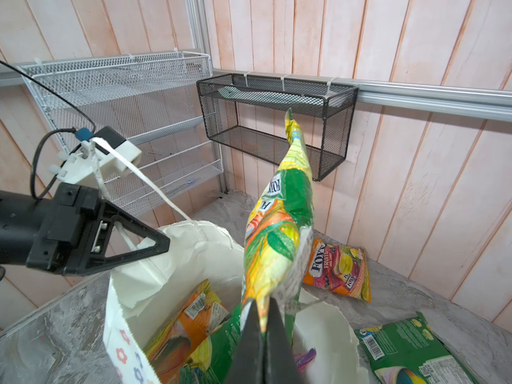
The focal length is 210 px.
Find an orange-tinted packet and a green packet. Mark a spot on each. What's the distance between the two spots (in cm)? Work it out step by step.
Orange-tinted packet: at (338, 271), depth ≈ 48.3 cm
Green packet: at (408, 356), depth ≈ 35.2 cm
Gap in the image plane ≈ 10.9 cm
Depth gap = 48.3 - 35.2 = 13.1 cm
Distance = √(gap in the image plane² + depth gap²) = √(10.9² + 13.1²) = 17.0 cm
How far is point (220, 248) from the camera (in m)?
0.295
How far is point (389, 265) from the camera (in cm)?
51.5
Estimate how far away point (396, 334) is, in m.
0.382
